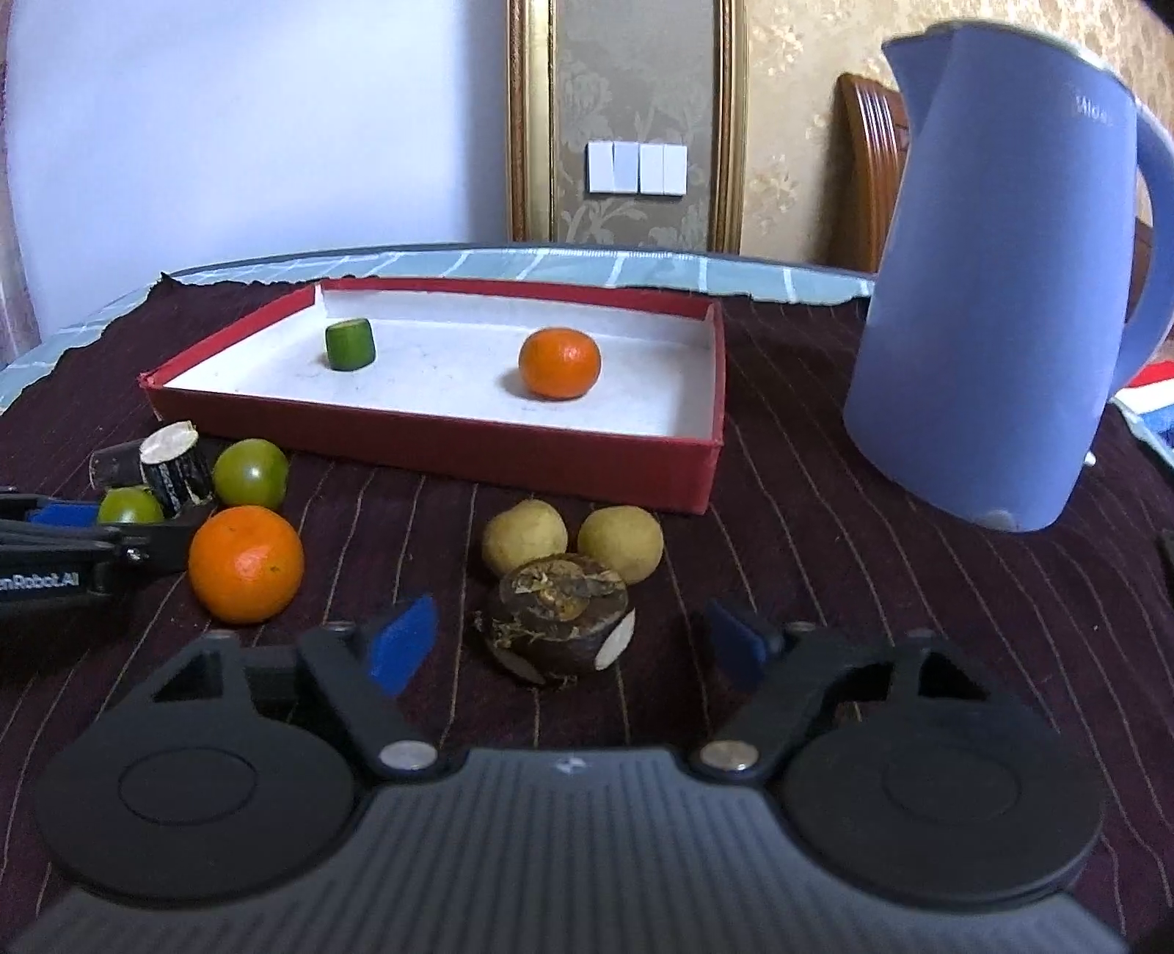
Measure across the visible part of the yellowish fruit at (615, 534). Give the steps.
Real size: about 2.7 cm
Edge pixels: (588, 516), (659, 562)
Size in pixels = sqrt((659 - 588)^2 + (562 - 516)^2) = 85 px
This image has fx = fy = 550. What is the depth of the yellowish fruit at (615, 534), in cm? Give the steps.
Depth = focal length * real size / size in pixels = 550 * 2.7 / 85 = 17.5 cm
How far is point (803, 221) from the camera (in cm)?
95.3
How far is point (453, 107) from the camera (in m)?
0.824
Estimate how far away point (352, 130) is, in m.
0.824
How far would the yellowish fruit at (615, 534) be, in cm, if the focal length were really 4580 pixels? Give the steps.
Depth = focal length * real size / size in pixels = 4580 * 2.7 / 85 = 145.5 cm
